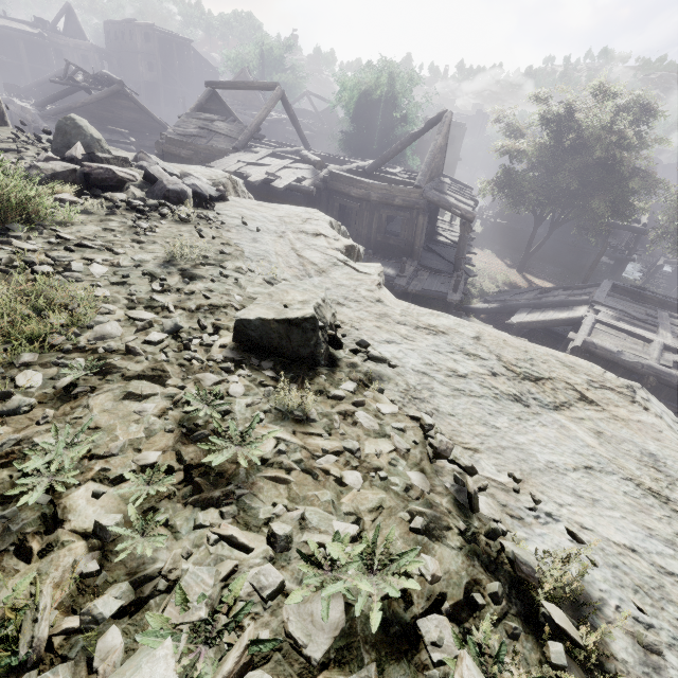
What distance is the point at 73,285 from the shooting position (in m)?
2.80

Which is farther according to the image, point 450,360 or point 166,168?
point 166,168

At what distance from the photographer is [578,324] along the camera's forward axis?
549 inches

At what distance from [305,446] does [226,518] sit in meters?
0.55

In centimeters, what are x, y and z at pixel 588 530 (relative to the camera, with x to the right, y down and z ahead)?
(133, 102, 181)

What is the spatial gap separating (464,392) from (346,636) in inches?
74.4

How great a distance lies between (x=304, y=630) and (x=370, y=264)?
443cm

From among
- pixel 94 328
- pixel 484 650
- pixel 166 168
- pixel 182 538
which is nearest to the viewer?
pixel 484 650

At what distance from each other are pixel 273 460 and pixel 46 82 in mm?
42937

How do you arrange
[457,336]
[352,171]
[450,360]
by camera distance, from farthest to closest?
[352,171] → [457,336] → [450,360]

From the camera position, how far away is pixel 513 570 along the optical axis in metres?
1.62

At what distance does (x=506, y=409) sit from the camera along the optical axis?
262 centimetres

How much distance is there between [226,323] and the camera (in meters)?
2.73

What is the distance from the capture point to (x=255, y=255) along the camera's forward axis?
436 centimetres

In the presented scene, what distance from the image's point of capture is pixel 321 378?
2479 millimetres

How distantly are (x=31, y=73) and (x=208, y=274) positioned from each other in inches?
2093

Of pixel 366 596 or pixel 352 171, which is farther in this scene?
pixel 352 171

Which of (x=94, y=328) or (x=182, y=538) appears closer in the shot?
(x=182, y=538)

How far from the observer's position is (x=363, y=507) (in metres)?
1.67

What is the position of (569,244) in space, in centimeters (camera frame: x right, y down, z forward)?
(2060, -848, 3031)

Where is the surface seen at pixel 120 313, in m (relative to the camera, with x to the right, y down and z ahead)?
(-1.66, -0.20, 2.57)

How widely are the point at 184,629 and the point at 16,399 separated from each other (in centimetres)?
145

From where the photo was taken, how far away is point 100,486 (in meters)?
1.47
